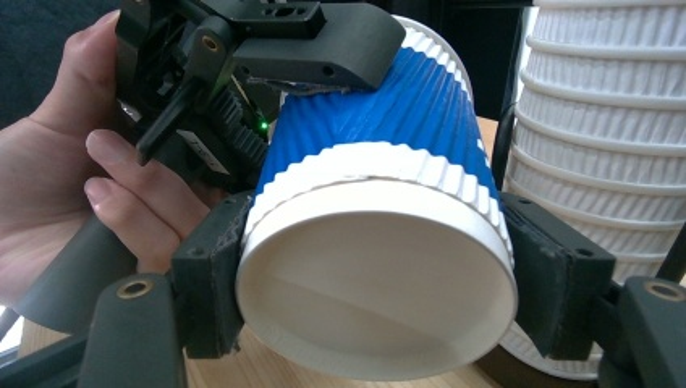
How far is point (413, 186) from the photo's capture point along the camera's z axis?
2.40 inches

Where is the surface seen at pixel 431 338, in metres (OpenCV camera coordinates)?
(0.019, 0.032, 0.076)

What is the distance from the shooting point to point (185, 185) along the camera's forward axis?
0.449ft

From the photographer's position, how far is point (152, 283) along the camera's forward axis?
63 mm

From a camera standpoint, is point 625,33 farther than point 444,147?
Yes

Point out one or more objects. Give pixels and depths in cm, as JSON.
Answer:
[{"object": "blue white cup", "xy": [381, 136], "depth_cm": 6.9}]

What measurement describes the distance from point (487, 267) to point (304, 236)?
34 mm

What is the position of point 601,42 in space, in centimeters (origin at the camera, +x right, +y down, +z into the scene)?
(8.3, -4.8, 11.2)

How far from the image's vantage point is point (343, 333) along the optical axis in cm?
7.7

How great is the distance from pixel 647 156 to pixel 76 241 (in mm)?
198

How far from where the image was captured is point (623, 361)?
61 millimetres

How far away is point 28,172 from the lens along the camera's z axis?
0.127 metres

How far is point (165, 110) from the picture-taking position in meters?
0.101

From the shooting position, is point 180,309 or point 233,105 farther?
point 233,105

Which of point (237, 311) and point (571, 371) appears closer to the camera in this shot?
point (237, 311)

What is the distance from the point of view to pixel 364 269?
6.7 centimetres

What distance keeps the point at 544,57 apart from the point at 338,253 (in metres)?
0.120
